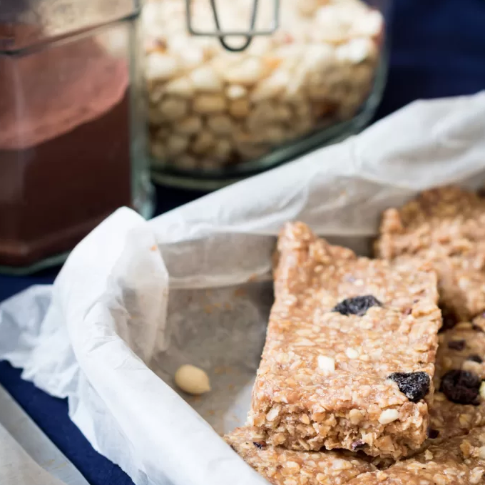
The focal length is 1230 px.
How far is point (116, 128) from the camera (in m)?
0.40
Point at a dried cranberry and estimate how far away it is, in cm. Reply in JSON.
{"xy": [356, 305], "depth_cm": 35.3}
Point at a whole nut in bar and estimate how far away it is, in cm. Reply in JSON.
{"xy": [192, 379], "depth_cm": 35.3}
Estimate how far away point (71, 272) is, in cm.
34.9
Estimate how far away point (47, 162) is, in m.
0.38
